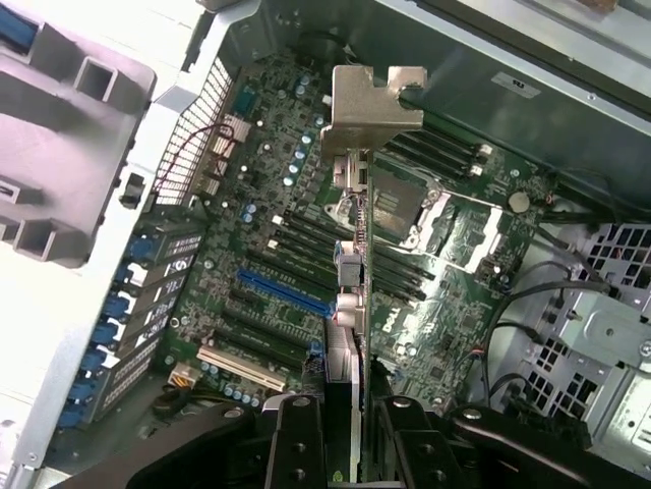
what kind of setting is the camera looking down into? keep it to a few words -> inside an open computer case
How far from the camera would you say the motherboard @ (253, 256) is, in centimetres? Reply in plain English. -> 37.1 cm, roughly.
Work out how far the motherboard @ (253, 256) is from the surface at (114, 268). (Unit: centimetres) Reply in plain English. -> About 15.7 cm apart.
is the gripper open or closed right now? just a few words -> closed on a thin card
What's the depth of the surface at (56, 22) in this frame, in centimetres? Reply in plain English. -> Close to 37.0 cm.
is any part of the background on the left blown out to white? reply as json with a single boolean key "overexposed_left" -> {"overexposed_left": true}
